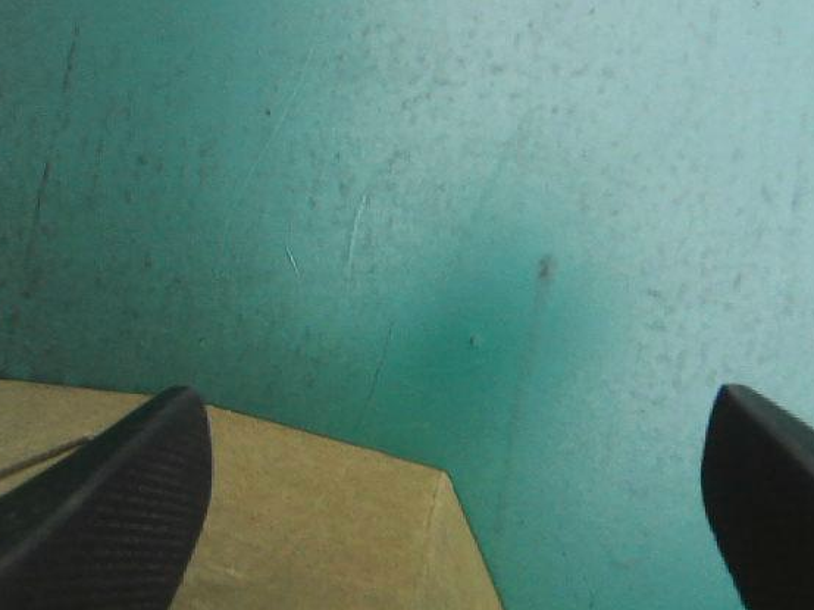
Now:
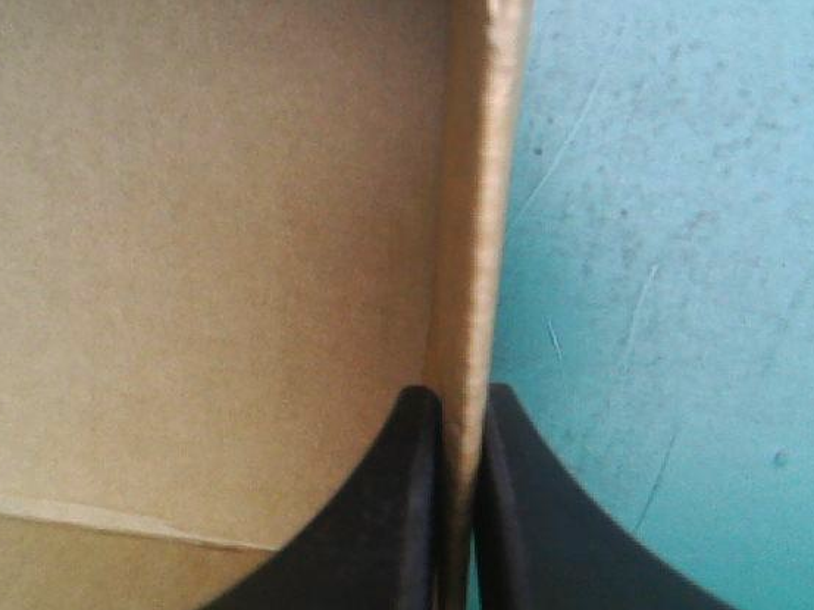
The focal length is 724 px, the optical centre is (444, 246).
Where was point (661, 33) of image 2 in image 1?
[356, 16]
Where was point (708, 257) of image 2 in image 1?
[406, 186]
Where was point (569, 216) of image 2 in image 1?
[297, 161]
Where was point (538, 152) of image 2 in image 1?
[267, 113]
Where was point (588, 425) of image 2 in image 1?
[323, 327]
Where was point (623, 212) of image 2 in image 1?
[337, 155]
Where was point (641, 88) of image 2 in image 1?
[344, 59]
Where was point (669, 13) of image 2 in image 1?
[360, 1]
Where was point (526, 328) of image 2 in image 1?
[270, 252]
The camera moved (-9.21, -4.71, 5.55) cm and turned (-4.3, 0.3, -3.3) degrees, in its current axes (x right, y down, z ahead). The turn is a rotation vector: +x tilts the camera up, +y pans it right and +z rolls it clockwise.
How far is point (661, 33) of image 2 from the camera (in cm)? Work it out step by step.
In image 1: (356, 16)
Lens distortion: small
Corrected for the turn = (356, 16) rotated by (4.3, -0.3, 3.3) degrees = (365, -51)
Disparity in x = 365 - 661 = -296 px
Pixels from centre = 365 - 444 = -79 px
Depth = (focal length * move right - pixels from centre * move ahead) / disparity = (724 * (-9.21) - (-79) * 5.55) / (-296) = (-6668.04 - (-438.45)) / (-296) = -6229.59 / (-296) = 21.0 cm
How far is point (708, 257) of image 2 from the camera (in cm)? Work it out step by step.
In image 1: (406, 186)
Lens distortion: small
Corrected for the turn = (406, 186) rotated by (4.3, -0.3, 3.3) degrees = (407, 129)
Disparity in x = 407 - 708 = -301 px
Pixels from centre = 407 - 444 = -37 px
Depth = (focal length * move right - pixels from centre * move ahead) / disparity = (724 * (-9.21) - (-37) * 5.55) / (-301) = (-6668.04 - (-205.35)) / (-301) = -6462.69 / (-301) = 21.5 cm
